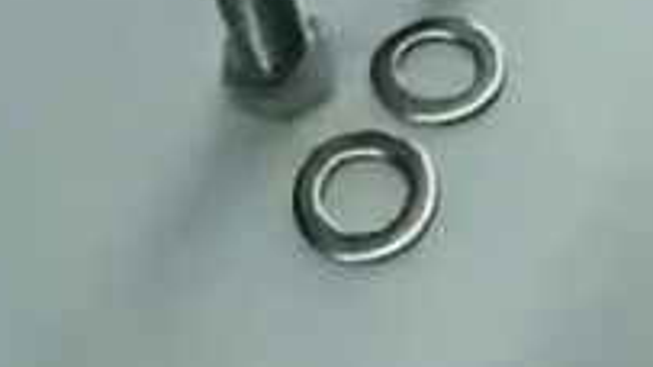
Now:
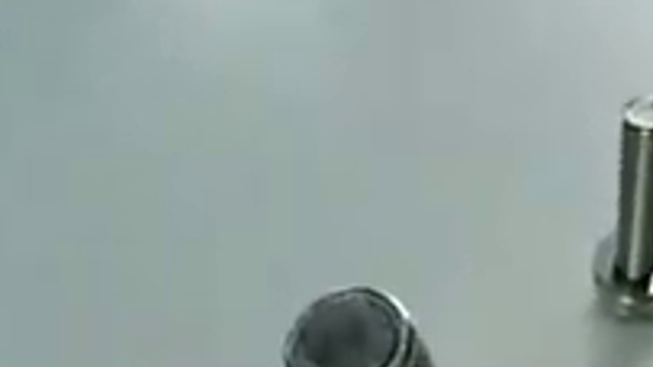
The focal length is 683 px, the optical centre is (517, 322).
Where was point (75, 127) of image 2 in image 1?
out of view
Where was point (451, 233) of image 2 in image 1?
out of view
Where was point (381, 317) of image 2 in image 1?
out of view
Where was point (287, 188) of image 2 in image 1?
out of view
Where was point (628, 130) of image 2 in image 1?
out of view
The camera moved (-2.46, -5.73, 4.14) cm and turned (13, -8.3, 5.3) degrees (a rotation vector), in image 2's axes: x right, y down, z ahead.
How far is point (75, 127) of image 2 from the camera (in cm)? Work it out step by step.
Same point in image 1: out of view, so can't triangulate
Depth ≈ 22.9 cm
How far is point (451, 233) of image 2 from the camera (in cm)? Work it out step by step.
Same point in image 1: out of view, so can't triangulate
Depth ≈ 18.1 cm
